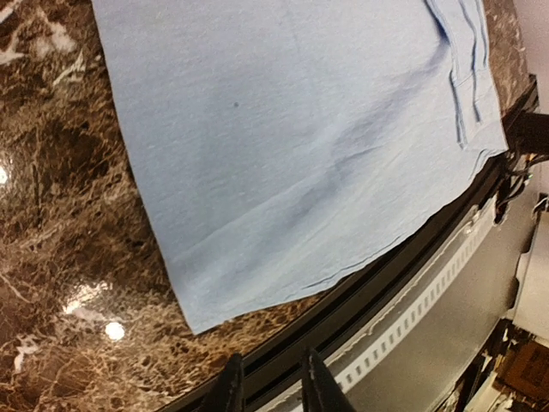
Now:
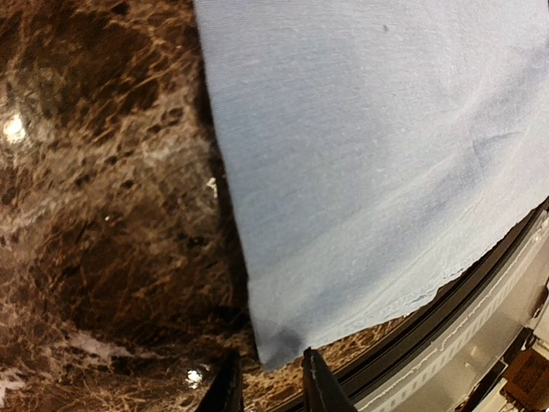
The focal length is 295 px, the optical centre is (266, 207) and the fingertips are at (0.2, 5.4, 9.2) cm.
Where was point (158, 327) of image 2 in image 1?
[120, 299]
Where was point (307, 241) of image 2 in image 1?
[201, 240]
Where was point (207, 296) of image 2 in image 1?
[147, 277]
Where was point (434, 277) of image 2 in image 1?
[327, 267]
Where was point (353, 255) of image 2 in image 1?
[240, 249]
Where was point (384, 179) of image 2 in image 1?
[248, 199]
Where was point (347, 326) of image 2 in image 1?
[251, 302]
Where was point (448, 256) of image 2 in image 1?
[339, 250]
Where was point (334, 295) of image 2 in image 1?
[231, 277]
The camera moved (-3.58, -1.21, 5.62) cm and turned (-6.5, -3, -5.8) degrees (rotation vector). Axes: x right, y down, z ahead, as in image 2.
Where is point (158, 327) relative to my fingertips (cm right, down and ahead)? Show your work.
In image 1: (120, 299)
Lens distortion: significant, but it mostly cancels in the depth
Corrected for the turn = (120, 299) rotated by (6.5, 3, 5.8) degrees = (136, 248)
Shift in y = 248 - 327 = -79 px
Pixels from centre = 248 - 207 = 41 px
Depth = (focal length * move down - pixels from centre * move ahead) / shift = (295 * (-1.21) - 41 * 5.62) / (-79) = (-356.95 - 230.42) / (-79) = -587.37 / (-79) = 7.4 cm
Right of the camera ≈ -3.1 cm
Down from the camera ≈ 3.4 cm
Offset = (right, down, depth) - fingertips = (-3.1, 3.4, 7.4) - (0.2, 5.4, 9.2) = (-3.3, -2.0, -1.8) cm
Would closing now pinch that exact spot? no
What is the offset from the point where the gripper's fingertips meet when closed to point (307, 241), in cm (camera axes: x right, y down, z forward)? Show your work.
In image 1: (201, 240)
Lens distortion: small
Corrected for the turn = (201, 240) rotated by (6.5, 3, 5.8) degrees = (216, 200)
Shift in x = 216 - 307 = -91 px
Pixels from centre = 216 - 266 = -50 px
Depth = (focal length * move right - pixels from centre * move ahead) / shift = (295 * (-3.58) - (-50) * 5.62) / (-91) = (-1056.1 - (-281)) / (-91) = -775.1 / (-91) = 8.5 cm
Right of the camera = (x - centre x) * depth / focal length = (307 - 266) * 8.5 / 295 = 1.2 cm
Down from the camera = (y - centre y) * depth / focal length = (241 - 207) * 8.5 / 295 = 1.0 cm
Offset = (right, down, depth) - fingertips = (1.2, 1.0, 8.5) - (0.2, 5.4, 9.2) = (1.0, -4.4, -0.7) cm
Would closing now pinch that exact spot? no
